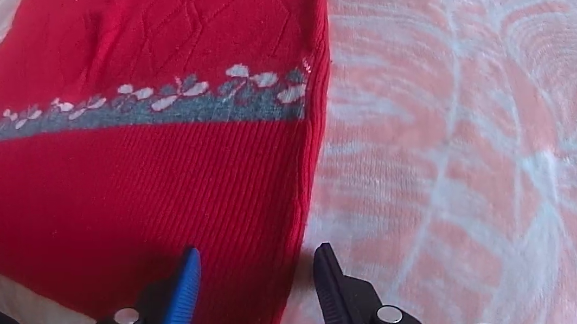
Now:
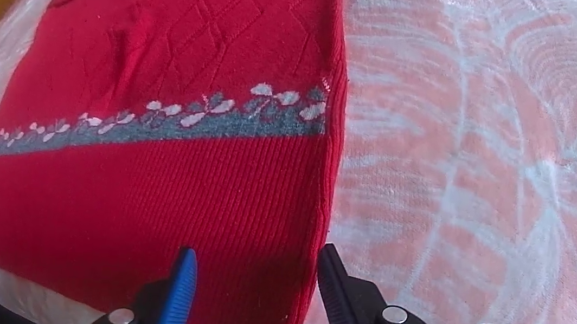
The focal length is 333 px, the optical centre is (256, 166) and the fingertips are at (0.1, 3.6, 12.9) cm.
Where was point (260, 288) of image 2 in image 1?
[232, 287]
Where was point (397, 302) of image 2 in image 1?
[389, 302]
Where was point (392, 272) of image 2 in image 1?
[376, 272]
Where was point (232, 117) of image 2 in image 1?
[206, 100]
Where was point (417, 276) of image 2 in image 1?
[404, 276]
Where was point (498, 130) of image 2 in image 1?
[493, 119]
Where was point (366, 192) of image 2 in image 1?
[348, 183]
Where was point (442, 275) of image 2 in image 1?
[432, 275]
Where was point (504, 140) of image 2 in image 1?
[500, 129]
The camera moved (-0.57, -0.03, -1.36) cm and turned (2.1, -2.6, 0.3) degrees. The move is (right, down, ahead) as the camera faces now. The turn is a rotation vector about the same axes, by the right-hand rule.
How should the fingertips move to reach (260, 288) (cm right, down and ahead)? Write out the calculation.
In image 1: (232, 287)
Lens distortion: too large to triangulate
Estimated depth ≈ 14.7 cm
Right of the camera ≈ 0.2 cm
Down from the camera ≈ 5.7 cm
From the fingertips = (right, down, depth) - fingertips = (0.2, 5.7, 14.7) - (0.1, 3.6, 12.9) = (0.1, 2.1, 1.8) cm
If I closed now, would that point be between the fingertips? no
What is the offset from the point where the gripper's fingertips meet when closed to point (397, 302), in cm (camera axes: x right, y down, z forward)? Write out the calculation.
In image 1: (389, 302)
Lens distortion: too large to triangulate
Estimated depth ≈ 12.1 cm
Right of the camera ≈ 5.8 cm
Down from the camera ≈ 5.6 cm
From the fingertips = (right, down, depth) - fingertips = (5.8, 5.6, 12.1) - (0.1, 3.6, 12.9) = (5.7, 2.0, -0.8) cm
If I closed now, would that point be between the fingertips? no
